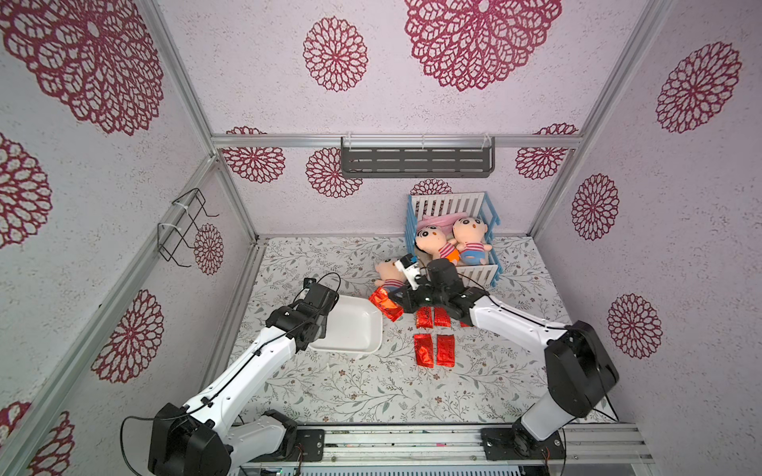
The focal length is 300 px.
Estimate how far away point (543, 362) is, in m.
0.903
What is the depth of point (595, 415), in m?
0.804
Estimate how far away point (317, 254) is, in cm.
118.2
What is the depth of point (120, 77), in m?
0.637
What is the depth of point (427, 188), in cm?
113.3
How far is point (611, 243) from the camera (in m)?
0.876
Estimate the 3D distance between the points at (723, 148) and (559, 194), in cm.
50.6
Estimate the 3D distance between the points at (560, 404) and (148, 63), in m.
1.150
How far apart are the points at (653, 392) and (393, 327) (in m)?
0.688
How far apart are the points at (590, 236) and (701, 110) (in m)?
0.411
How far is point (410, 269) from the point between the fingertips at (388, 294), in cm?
12.0
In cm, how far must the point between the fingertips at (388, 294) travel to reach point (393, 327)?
17.5
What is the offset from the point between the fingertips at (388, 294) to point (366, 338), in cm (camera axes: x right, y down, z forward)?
-6.7, 15.1, 9.1
